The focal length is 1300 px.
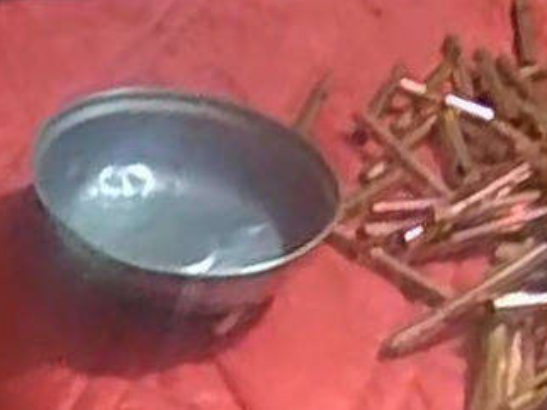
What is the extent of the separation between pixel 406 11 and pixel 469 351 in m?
0.34

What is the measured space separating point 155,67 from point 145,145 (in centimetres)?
16.7

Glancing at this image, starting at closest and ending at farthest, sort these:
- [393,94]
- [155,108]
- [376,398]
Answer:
[376,398] → [155,108] → [393,94]

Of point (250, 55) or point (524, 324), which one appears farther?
point (250, 55)

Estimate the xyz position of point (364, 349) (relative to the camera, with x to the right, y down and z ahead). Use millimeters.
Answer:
(41, 66, 595)

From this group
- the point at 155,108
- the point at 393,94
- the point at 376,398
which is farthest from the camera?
the point at 393,94

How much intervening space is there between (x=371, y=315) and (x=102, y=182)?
0.15 m

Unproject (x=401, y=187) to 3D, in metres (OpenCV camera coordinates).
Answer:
(0.069, -0.009, 0.706)

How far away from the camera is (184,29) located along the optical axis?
823mm

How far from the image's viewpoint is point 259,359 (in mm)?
570

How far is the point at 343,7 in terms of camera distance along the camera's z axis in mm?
868

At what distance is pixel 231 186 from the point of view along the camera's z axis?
672mm

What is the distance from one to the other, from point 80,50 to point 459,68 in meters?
0.23

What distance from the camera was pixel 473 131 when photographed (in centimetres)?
76.0

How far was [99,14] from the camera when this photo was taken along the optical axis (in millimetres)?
814

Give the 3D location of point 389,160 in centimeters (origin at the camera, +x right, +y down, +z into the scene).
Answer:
(6.4, -2.5, 72.6)

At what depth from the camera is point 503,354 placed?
0.61 metres

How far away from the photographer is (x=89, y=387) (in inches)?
21.50

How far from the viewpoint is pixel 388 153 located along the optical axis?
0.73 m

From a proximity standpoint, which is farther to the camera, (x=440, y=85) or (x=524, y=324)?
(x=440, y=85)

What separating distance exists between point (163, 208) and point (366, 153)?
0.411 ft

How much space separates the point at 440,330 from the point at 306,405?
0.08 metres

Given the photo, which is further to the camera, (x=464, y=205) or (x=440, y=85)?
(x=440, y=85)
